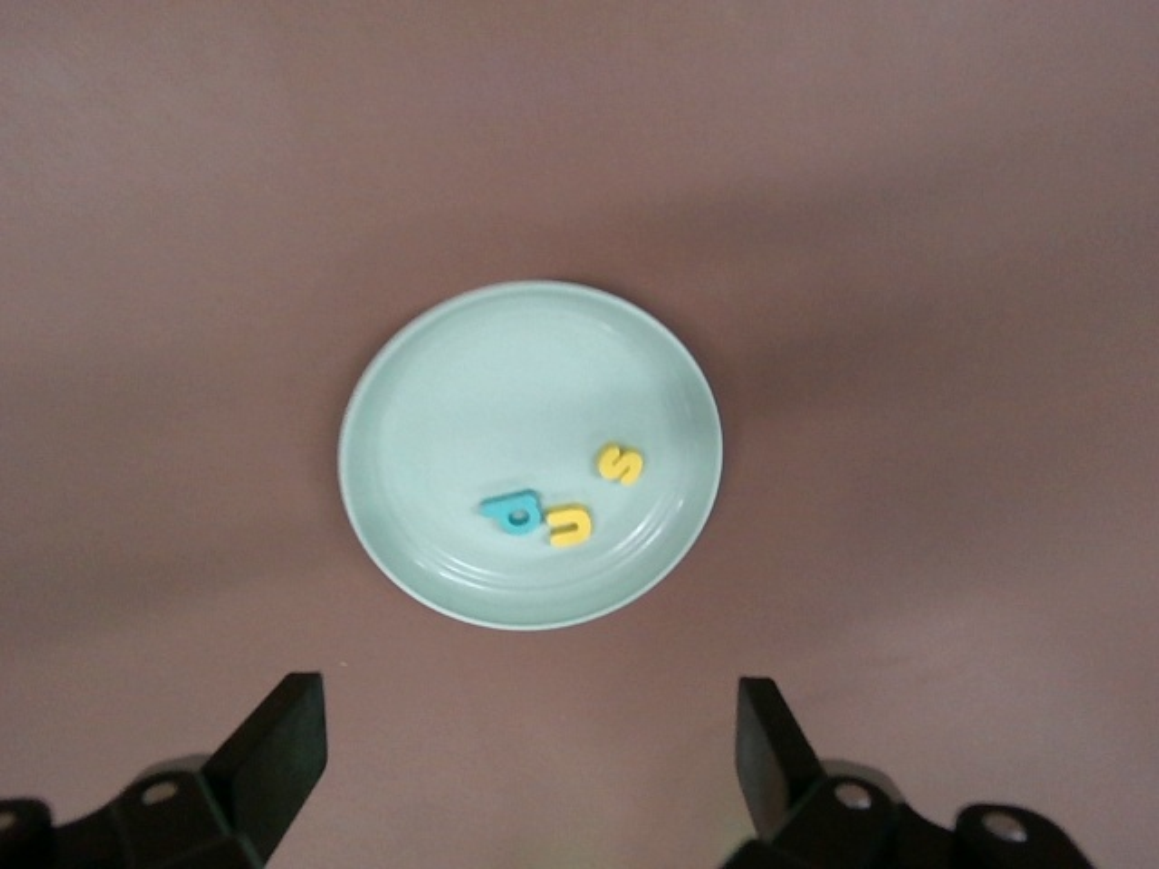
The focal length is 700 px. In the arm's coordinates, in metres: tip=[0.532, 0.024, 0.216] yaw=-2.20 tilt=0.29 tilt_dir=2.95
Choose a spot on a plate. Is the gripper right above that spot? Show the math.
Plate: at (484, 417)
Spot straight below the gripper: (504, 397)
Offset right in the picture ~ -0.012 m
Offset up in the picture ~ -0.011 m
Picture right, in the arm's axes = (cos(yaw), sin(yaw)) = (cos(-2.20), sin(-2.20)) = (-0.589, -0.808)
Picture up, in the arm's axes = (-sin(yaw), cos(yaw)) = (0.808, -0.589)
Move = offset right * picture right + offset up * picture up = -0.012 * (-0.589, -0.808) + (-0.011) * (0.808, -0.589) = (-0.002, 0.016) m
New position = tip + move = (0.532, 0.024) + (-0.002, 0.016) = (0.530, 0.040) m
Distance to move = sqrt((-0.002)**2 + 0.016**2) = 0.016 m
Lined up (within 0.02 m)? 0.016 < 0.02, so yes
